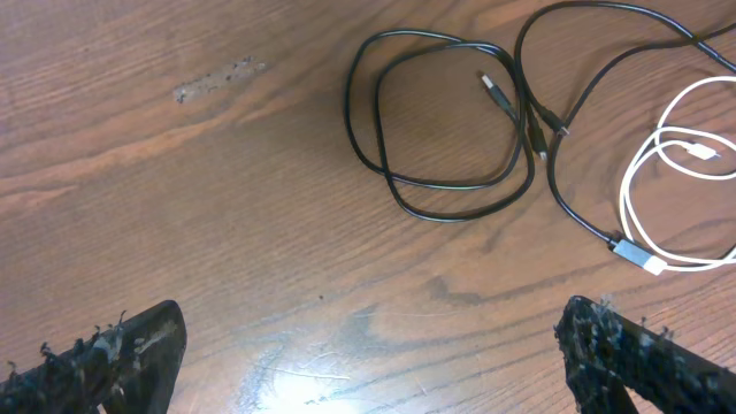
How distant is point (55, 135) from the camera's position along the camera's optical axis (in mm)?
310

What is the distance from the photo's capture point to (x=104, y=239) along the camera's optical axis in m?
0.30

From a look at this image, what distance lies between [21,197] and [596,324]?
0.40 m

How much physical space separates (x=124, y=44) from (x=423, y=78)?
10.37 inches

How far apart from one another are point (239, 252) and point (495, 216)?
0.21 metres

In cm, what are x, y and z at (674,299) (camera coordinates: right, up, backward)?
(25.5, -7.8, -30.5)

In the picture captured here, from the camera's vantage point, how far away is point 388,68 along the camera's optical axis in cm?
32.5

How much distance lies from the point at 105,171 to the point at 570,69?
0.41 metres

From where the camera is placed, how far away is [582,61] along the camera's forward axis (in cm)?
33.3

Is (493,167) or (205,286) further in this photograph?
(493,167)

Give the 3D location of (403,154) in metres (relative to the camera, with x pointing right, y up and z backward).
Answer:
(0.032, 0.043, -0.315)

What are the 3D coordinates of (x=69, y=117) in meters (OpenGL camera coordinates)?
(-0.250, 0.074, -0.313)

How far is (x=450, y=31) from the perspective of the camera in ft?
1.09

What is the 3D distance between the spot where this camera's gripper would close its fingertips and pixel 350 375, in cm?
21.7

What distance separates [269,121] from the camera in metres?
0.32

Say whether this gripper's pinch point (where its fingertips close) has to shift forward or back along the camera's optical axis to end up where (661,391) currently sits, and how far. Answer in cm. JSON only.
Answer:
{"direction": "back", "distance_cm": 3.1}

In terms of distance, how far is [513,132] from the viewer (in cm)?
32.1

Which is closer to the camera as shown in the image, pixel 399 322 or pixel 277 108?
pixel 399 322

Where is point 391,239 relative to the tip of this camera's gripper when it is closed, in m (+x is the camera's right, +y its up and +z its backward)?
(0.022, 0.007, -0.210)

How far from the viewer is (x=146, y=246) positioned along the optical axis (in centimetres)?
29.9

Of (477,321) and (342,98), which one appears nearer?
(477,321)

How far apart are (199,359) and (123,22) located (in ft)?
0.97

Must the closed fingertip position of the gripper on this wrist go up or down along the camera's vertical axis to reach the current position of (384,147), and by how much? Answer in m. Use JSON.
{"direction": "up", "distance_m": 0.083}

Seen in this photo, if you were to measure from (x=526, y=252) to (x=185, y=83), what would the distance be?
0.32m

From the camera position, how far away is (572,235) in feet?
1.02
